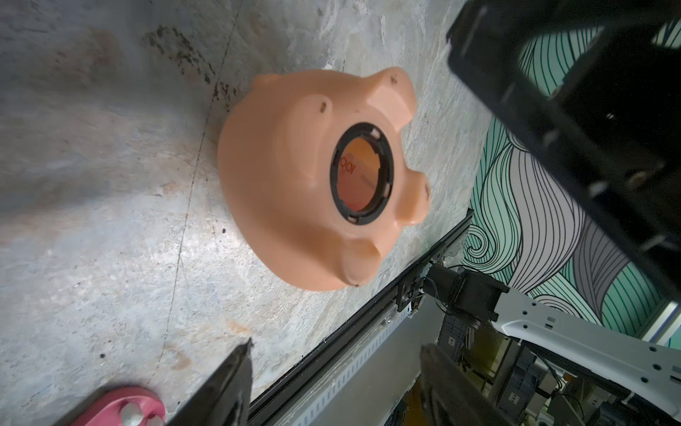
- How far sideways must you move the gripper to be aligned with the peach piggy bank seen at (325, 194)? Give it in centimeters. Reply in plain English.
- Just about 0.5 cm left.
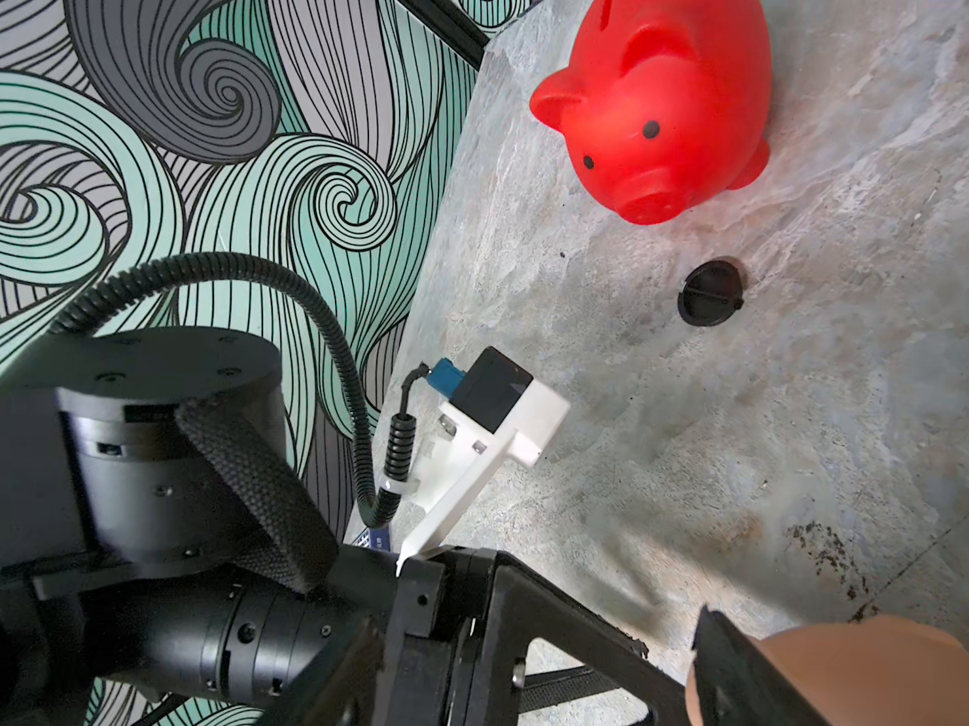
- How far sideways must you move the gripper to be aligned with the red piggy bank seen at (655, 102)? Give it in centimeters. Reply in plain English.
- Just about 5.6 cm right.
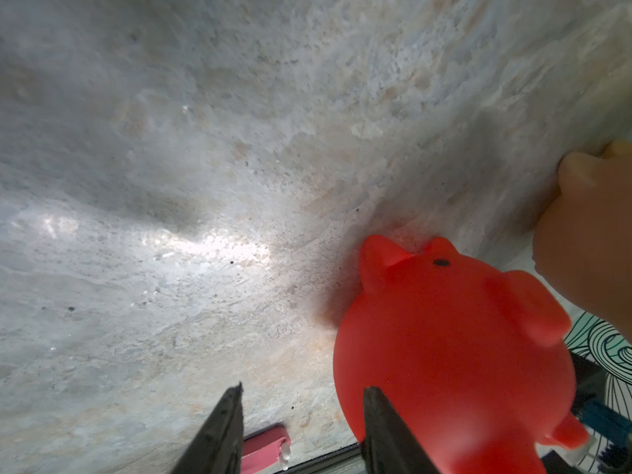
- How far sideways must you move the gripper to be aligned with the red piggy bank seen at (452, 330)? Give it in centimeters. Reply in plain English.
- Just about 6.2 cm right.
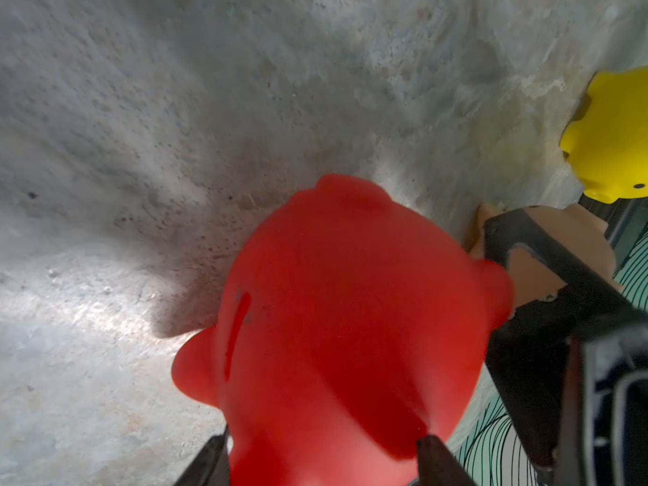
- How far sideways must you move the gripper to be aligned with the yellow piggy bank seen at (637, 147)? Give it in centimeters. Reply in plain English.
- Just about 28.6 cm right.
